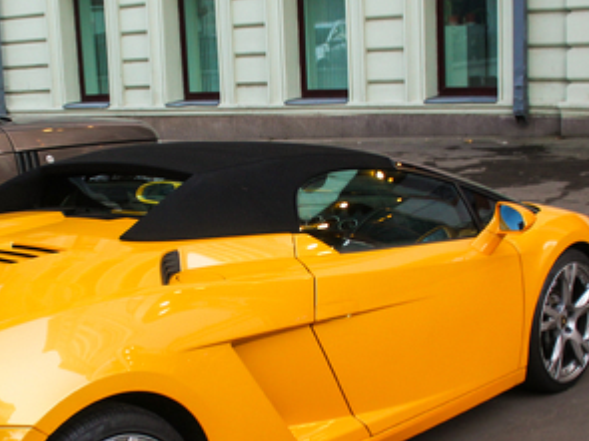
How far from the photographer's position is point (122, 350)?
122 inches

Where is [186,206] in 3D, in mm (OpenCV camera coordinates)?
(-375, -48, 3834)

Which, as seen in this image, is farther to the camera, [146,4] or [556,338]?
[146,4]

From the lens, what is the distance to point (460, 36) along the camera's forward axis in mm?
16445

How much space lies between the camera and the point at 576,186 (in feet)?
37.6

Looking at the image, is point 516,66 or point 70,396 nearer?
point 70,396

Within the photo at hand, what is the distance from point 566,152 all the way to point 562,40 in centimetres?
214

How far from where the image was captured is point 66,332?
10.0 feet

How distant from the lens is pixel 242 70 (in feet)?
59.4

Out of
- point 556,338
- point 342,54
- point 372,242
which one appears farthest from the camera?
point 342,54

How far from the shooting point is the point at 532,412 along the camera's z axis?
499cm

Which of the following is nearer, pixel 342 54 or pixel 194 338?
pixel 194 338

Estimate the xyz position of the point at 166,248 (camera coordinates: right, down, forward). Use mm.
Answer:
(-427, 93, 3670)

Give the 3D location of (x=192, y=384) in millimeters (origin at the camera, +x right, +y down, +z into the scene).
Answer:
(-304, 489, 3269)

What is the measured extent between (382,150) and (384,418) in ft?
37.2

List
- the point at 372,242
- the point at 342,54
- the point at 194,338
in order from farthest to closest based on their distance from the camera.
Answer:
the point at 342,54 > the point at 372,242 > the point at 194,338

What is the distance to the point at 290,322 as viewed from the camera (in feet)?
12.0

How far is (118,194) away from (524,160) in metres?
9.85

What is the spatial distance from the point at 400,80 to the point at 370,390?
1296 centimetres

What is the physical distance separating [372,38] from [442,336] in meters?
12.8

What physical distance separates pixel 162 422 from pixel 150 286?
0.44 m

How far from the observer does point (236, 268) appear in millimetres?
3623

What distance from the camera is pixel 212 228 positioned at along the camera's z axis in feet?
12.4
